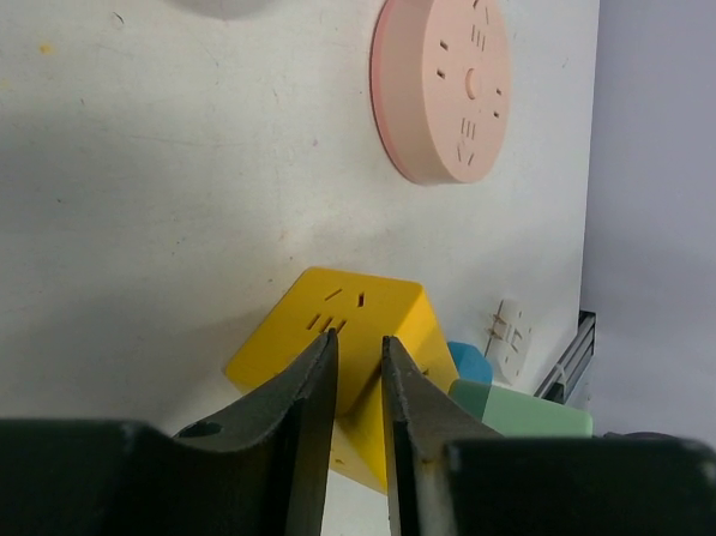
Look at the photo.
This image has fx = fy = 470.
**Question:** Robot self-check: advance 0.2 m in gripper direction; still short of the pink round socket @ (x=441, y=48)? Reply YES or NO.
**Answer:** NO

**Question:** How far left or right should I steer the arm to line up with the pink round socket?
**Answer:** right: 0.033 m

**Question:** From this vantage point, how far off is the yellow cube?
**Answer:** 0.168 m

